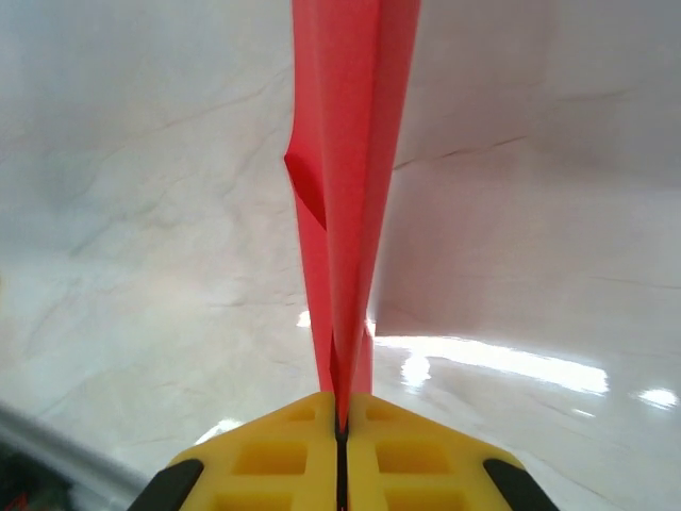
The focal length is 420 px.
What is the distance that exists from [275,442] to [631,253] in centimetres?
13.3

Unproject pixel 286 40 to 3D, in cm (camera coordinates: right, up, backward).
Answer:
(-2.1, 9.1, -17.6)

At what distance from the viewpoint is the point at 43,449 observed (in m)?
0.389

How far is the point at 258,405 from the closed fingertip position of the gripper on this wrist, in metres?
0.161

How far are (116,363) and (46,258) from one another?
94mm

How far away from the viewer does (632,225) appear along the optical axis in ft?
0.447

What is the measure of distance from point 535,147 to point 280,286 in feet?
0.423

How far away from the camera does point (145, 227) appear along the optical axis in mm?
245

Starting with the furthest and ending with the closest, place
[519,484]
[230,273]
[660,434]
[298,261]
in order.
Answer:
[230,273] > [298,261] > [660,434] > [519,484]

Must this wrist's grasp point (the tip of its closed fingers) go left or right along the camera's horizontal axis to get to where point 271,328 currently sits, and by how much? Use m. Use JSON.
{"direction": "left", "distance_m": 0.035}

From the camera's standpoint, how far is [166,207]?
0.233 meters

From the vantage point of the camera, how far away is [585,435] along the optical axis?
0.524ft

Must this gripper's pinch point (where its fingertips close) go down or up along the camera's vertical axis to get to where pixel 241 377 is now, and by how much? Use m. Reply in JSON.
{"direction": "down", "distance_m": 0.034}

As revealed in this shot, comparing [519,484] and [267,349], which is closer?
[519,484]

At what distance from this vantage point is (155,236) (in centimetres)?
24.3

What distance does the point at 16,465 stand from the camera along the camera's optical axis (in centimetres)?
41.3

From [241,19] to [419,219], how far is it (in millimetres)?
118

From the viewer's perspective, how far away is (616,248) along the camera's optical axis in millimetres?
140

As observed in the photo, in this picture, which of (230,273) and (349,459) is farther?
(230,273)

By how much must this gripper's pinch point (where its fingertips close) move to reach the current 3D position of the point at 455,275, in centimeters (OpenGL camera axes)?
(4.7, 2.8, -7.5)

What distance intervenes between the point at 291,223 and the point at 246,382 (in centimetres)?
10.2

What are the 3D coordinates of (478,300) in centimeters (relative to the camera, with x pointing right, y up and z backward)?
(5.7, -1.7, -16.6)

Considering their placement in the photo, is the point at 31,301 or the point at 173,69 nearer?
the point at 173,69

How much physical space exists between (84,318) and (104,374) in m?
0.044

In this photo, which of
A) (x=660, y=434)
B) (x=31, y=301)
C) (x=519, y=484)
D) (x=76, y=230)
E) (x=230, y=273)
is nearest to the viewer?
(x=519, y=484)

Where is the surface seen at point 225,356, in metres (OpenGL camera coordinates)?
(-0.064, -0.057, -0.241)

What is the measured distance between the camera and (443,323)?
17.5 centimetres
